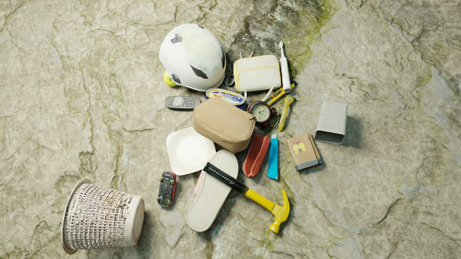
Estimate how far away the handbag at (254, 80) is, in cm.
117.1
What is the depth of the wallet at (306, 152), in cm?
108.0
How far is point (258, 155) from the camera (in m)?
1.040
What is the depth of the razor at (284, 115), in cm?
114.0
